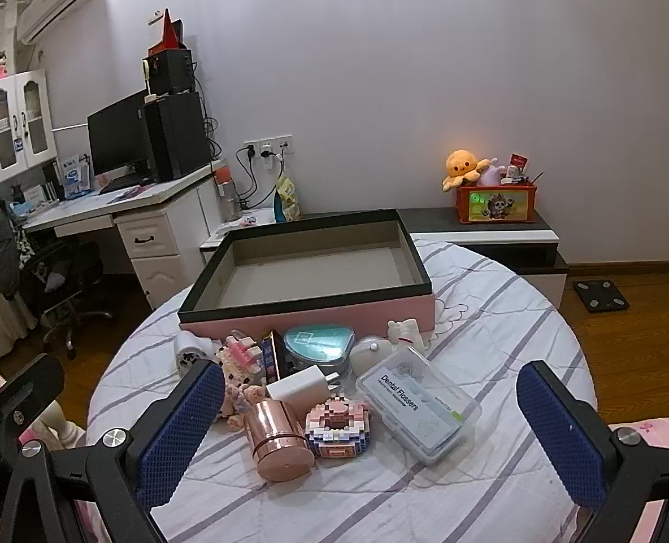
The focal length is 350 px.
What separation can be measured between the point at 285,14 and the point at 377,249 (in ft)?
4.377

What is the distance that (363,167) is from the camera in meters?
1.531

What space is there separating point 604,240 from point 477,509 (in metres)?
1.834

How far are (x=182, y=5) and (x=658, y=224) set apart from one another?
9.163 feet

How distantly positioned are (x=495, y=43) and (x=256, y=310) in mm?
1475

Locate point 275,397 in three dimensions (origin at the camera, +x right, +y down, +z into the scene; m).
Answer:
(-0.050, 0.103, 0.271)

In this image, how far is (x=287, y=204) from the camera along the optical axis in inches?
59.24

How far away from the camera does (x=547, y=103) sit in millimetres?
1197

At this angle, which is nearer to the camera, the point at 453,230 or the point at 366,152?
the point at 453,230

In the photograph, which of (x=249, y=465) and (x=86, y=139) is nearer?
(x=249, y=465)

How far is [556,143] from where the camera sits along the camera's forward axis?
1273 millimetres

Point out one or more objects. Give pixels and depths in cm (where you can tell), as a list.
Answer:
- clear dental flosser case (418, 406)
- rose-gold cylinder (279, 442): 22.6 cm
- white charger (299, 383): 28.2 cm
- open pink box (314, 315): 35.6 cm

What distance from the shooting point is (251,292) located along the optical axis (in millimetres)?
489

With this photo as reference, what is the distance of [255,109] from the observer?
1483mm

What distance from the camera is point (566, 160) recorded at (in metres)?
1.295

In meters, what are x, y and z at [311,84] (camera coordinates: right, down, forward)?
(-0.120, -0.823, 1.386)

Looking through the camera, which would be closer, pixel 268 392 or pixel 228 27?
pixel 268 392

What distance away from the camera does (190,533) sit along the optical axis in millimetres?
190
